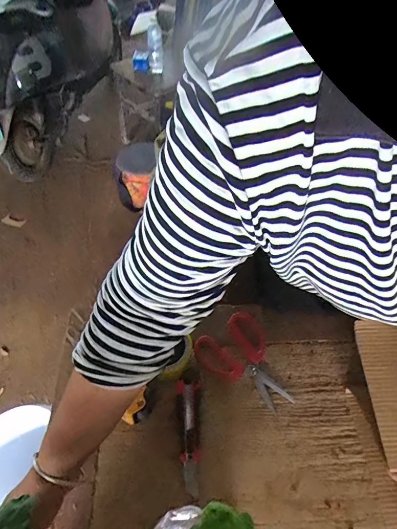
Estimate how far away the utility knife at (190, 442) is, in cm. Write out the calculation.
Edges: (189, 368), (189, 495)
Real span parallel to the image plane ~ 20.5 cm
Apparent span = 495 - 368 = 127 px
Focal length ~ 340 px
Distance from the camera = focal length * real span / apparent span = 340 * 20.5 / 127 = 54.9 cm
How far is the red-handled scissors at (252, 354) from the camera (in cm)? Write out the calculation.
Edges: (230, 316), (275, 412)
Real span parallel to the image plane ~ 19.0 cm
Apparent span = sqrt((275 - 230)**2 + (412 - 316)**2) = 106 px
Distance from the camera = focal length * real span / apparent span = 340 * 19.0 / 106 = 60.9 cm
